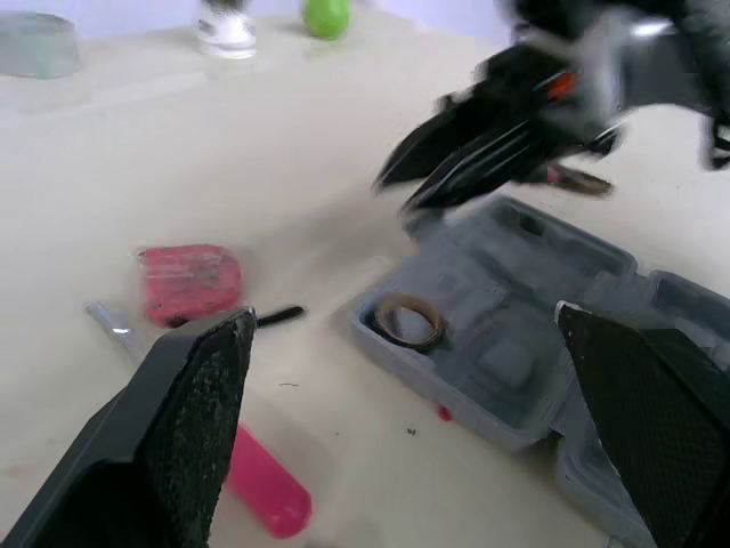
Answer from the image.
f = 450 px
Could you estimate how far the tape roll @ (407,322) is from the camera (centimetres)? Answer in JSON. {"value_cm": 24.6}
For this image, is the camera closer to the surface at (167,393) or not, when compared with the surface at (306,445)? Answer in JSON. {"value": true}
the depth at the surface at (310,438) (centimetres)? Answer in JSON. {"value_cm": 20.3}
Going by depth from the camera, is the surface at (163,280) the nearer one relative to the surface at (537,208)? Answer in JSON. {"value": true}
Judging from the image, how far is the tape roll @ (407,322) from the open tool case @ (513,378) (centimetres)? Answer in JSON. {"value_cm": 6.1}
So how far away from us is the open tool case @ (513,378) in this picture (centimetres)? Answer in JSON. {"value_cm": 22.7}
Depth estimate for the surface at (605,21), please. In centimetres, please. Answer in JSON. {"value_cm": 19.7}
